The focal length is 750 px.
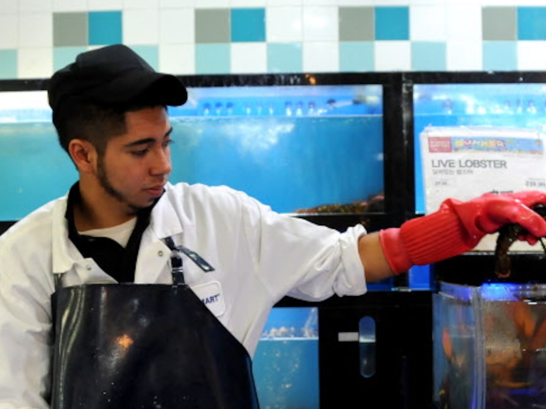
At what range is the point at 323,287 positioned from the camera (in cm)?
189

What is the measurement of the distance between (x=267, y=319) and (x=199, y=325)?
117cm

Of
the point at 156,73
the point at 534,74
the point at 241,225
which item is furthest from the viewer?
the point at 534,74

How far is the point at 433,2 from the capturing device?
3183 millimetres

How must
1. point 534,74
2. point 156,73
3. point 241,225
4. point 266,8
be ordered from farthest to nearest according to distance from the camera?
point 266,8 > point 534,74 > point 241,225 > point 156,73

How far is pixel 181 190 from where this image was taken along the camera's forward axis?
6.22 ft

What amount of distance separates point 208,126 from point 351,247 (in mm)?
1293

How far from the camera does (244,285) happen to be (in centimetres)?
185

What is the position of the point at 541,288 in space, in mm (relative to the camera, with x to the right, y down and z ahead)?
(676, 211, 1827)

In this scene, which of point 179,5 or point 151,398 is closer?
point 151,398

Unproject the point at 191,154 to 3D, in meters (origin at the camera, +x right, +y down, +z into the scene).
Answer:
(-0.31, -0.19, 3.02)

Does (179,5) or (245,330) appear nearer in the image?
(245,330)

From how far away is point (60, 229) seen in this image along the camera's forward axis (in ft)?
5.84

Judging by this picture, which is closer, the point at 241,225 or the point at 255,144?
the point at 241,225

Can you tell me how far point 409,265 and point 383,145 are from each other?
3.36 ft

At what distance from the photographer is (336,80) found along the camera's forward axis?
2769 mm

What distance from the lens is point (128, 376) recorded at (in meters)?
1.61

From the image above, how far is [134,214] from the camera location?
1.81m

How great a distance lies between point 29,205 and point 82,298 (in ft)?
5.24

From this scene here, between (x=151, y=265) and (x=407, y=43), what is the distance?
1.87 m

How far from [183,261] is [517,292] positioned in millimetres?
798

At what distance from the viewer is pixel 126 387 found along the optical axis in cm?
161

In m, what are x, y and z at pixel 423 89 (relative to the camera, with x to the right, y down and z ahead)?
(0.56, -0.43, 2.82)
